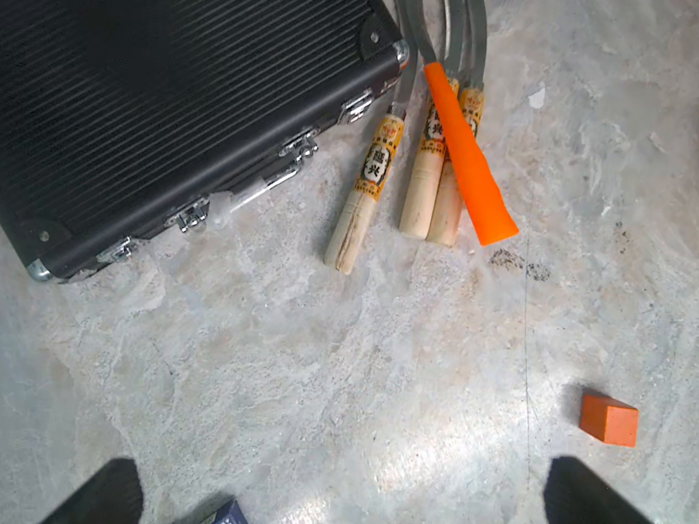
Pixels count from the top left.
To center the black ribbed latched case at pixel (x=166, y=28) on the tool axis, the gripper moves 11.8 centimetres to the left and 7.3 centimetres up.
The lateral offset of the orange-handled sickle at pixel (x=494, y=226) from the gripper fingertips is 11.5 centimetres to the right.
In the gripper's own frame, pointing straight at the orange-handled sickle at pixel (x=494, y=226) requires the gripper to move down.
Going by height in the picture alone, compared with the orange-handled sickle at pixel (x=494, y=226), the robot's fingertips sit lower.
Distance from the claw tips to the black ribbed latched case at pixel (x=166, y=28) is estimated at 28.9 centimetres.
